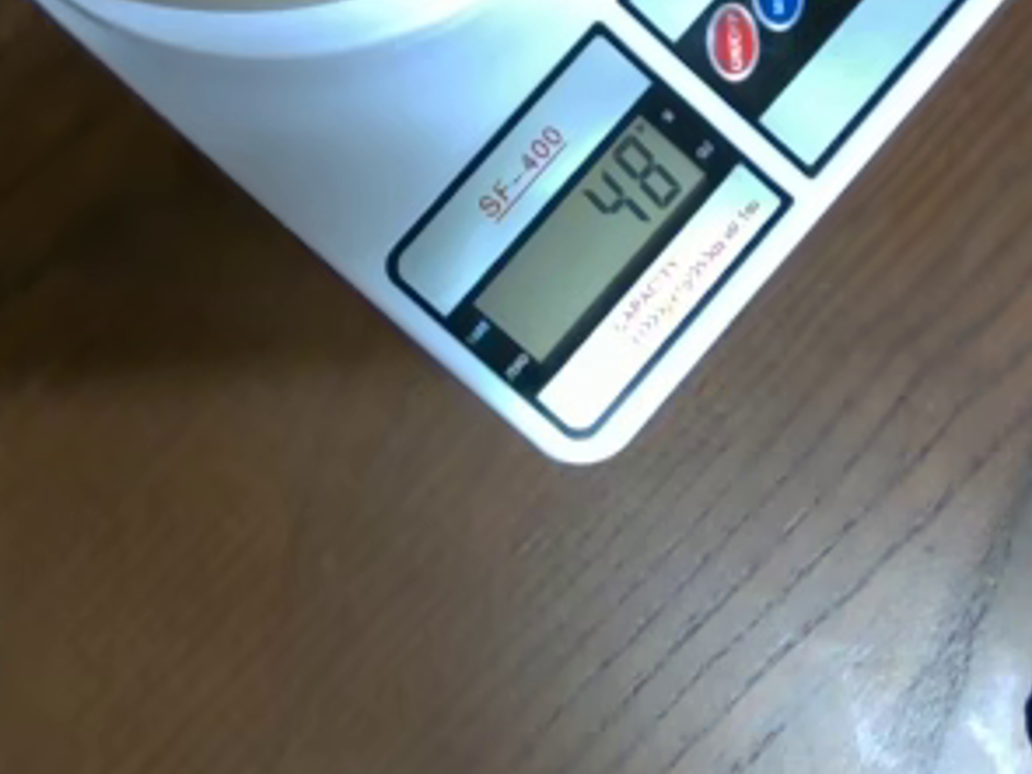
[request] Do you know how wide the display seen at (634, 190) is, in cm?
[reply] ~2.0 cm
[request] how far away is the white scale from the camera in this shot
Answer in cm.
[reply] ~23.7 cm
